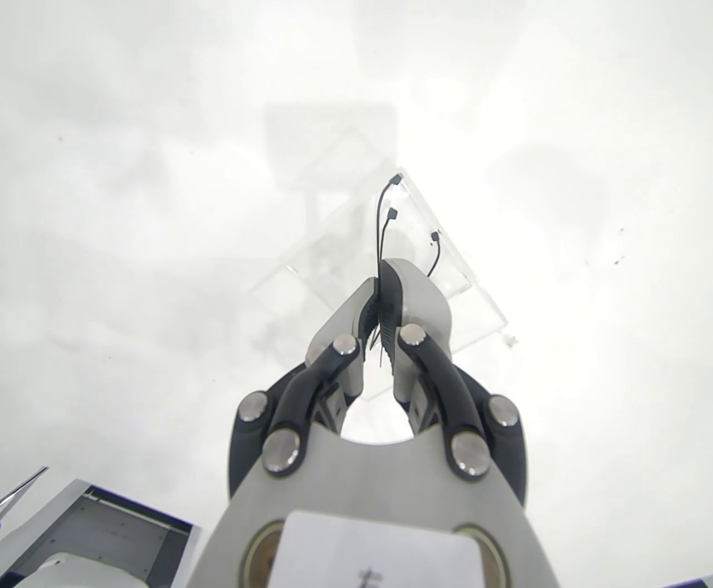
Query: Can you tell how far the point at (488, 206) is from the camera?
Result: It's roughly 14.1 centimeters from the lens.
Query: What's the range from the camera to the point at (617, 410)?
Result: Estimated at 20.1 centimeters.
Query: Given the point at (530, 408) and the point at (247, 410), return the one closer to the camera.
Result: The nearer one is the point at (247, 410).
Query: Is it the case that the point at (545, 171) is closer to the camera than the point at (291, 339)?
Result: yes
Query: Need depth of the point at (647, 93) from the camera.
Result: 11.9 centimeters.
Query: What is the true 3D distance from the point at (247, 410) to the point at (530, 408)?
Result: It comes to 22.0 centimeters.
